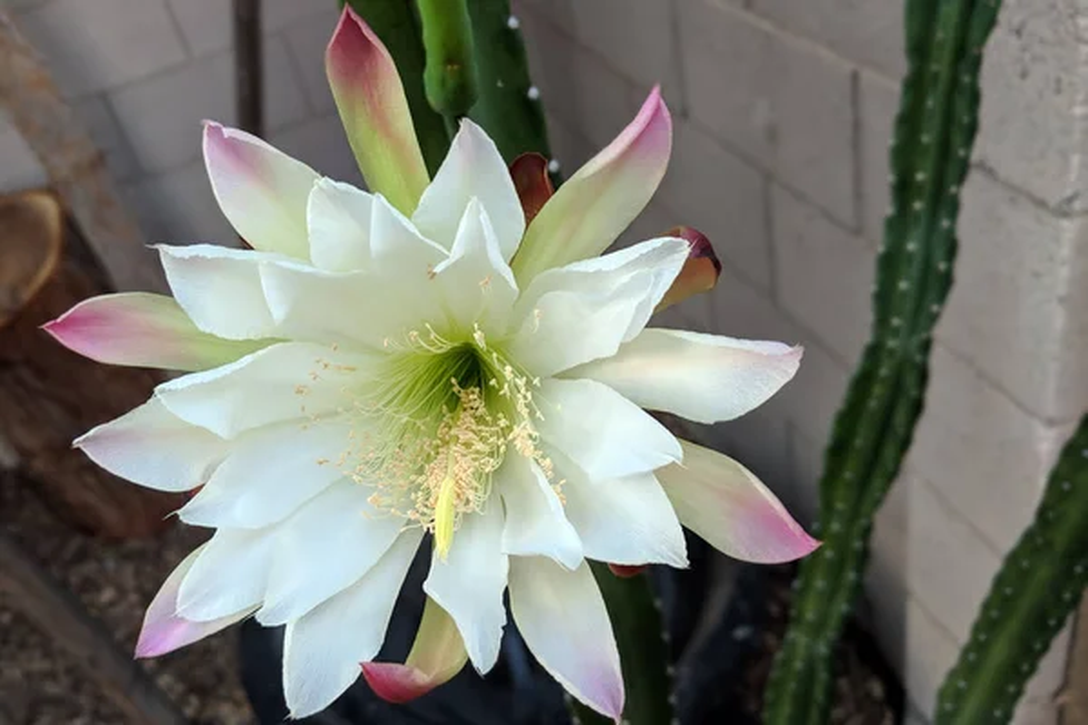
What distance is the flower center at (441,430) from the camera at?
approximately 0.377 m
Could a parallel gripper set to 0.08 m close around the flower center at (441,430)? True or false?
true
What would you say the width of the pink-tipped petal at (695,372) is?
approximately 0.019 m
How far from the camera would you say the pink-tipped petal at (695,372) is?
approximately 0.325 m
